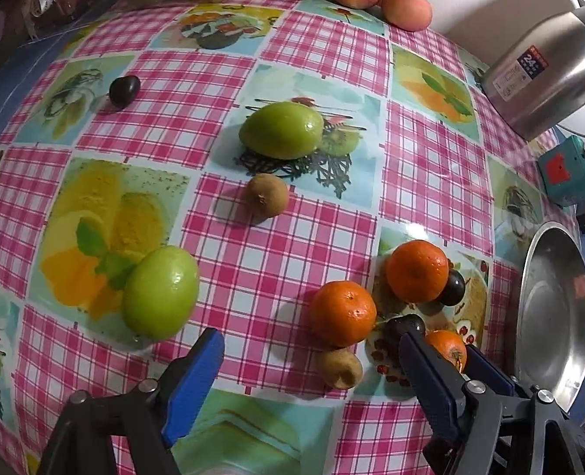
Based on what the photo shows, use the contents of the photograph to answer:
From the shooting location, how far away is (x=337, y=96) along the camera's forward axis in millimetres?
203

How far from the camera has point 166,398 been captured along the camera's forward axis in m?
0.061

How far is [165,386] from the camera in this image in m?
0.066

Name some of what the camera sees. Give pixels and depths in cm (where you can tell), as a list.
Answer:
- kettle [561,69]
- brown fruit [341,368]: 12.6 cm

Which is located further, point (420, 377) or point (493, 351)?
point (493, 351)

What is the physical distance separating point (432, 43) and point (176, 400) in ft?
1.500

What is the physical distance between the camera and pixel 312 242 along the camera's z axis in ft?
0.545

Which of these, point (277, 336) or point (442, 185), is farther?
point (442, 185)

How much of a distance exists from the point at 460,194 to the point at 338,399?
0.624ft

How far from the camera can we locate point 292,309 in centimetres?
15.3

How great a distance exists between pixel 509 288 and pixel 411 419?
152 mm

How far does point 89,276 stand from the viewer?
13.7cm

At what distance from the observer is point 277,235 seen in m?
0.164

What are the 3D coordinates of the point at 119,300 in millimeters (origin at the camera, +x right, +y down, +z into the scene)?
(-108, 36, 137)

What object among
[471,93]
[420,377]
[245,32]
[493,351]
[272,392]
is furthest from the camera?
[471,93]

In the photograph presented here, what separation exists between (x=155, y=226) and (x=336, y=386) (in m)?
0.143

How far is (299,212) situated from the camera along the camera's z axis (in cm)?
17.0

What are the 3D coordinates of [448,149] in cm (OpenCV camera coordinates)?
(14.4, -8.5, 21.1)
